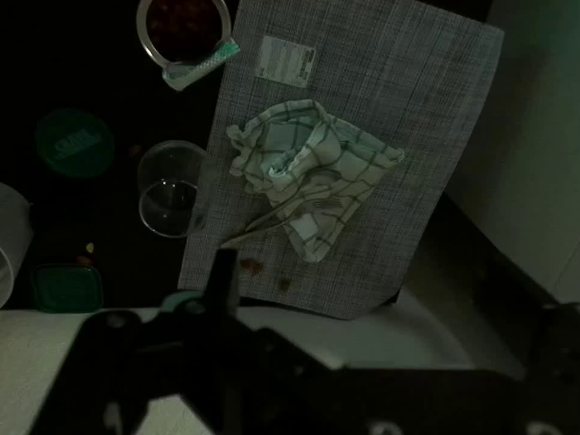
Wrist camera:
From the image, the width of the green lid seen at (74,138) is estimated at 85 mm.
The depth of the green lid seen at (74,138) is 510 mm.
